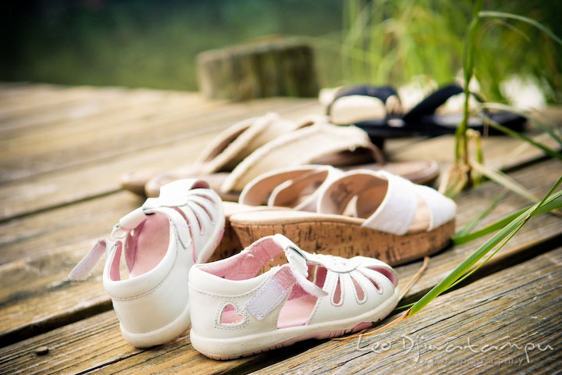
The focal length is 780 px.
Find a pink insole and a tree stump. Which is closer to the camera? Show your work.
Pink insole: at (151, 244), depth ~ 62.8 cm
Tree stump: at (257, 70), depth ~ 141.8 cm
Comparison: 62.8 < 141.8
Closer: pink insole
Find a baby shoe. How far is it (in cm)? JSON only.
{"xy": [284, 298], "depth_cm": 53.3}
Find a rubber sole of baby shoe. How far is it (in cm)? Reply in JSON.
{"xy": [288, 334], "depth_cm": 54.1}
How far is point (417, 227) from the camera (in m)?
0.642
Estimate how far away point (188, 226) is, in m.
0.590
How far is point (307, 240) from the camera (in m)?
0.624
